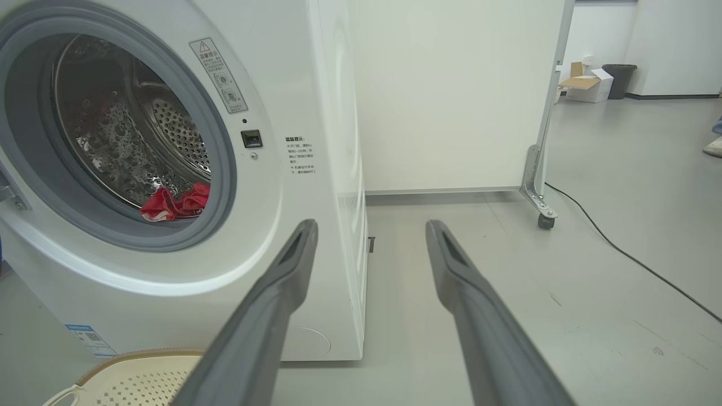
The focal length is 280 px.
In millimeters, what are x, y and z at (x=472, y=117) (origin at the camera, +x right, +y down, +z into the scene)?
(348, -265, 857)

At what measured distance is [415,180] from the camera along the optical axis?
0.986 meters

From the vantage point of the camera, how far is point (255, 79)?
27.2cm

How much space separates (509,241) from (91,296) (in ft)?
3.187

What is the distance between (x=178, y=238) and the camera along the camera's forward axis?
1.299 ft

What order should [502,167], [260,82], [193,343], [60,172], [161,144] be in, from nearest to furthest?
1. [260,82]
2. [60,172]
3. [193,343]
4. [161,144]
5. [502,167]

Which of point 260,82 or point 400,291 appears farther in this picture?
point 400,291

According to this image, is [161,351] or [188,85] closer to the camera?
[188,85]

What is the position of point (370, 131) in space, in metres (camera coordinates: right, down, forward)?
(0.034, -0.232, 0.901)

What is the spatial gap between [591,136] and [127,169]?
2.075 metres

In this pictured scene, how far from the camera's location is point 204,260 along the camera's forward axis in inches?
16.44

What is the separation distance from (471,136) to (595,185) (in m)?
0.620

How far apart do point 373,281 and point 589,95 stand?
8.904ft

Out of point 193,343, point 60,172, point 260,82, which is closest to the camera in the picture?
point 260,82

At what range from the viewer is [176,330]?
479mm

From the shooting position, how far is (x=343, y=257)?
385 mm

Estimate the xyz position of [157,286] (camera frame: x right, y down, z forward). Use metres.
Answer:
(-0.327, 0.136, 0.441)

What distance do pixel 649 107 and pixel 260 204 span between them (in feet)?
9.719

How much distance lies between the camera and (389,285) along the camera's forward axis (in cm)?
70.6

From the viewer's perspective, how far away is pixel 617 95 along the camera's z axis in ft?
7.680

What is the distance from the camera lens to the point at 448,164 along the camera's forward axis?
3.099 feet

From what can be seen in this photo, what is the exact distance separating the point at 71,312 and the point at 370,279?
1.966ft

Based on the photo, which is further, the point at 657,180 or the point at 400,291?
the point at 657,180
